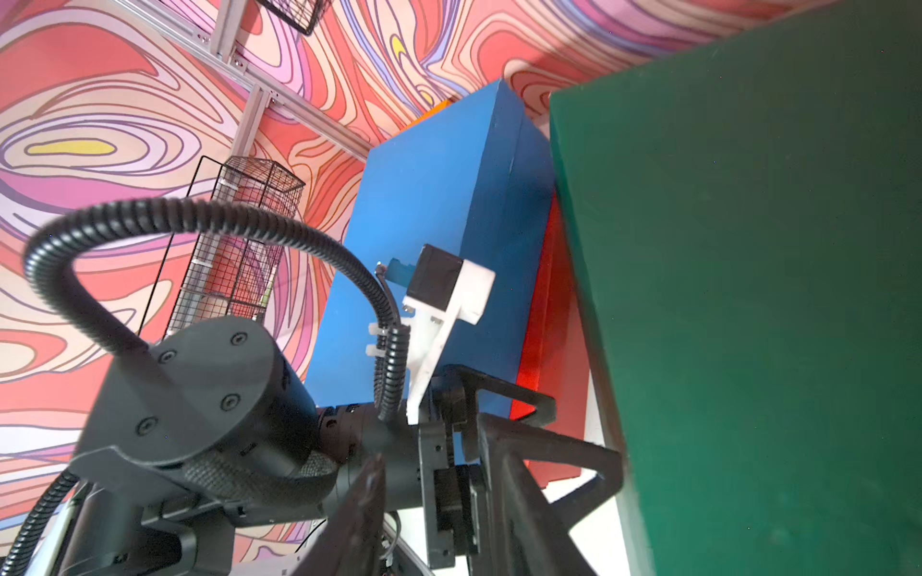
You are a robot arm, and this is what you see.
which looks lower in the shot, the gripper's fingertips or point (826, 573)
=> Point (826, 573) is lower in the shot.
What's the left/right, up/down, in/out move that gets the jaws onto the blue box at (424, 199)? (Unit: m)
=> Approximately 0.03 metres left, 0.01 metres up and 0.28 metres forward.
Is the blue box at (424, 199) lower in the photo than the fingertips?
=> No.
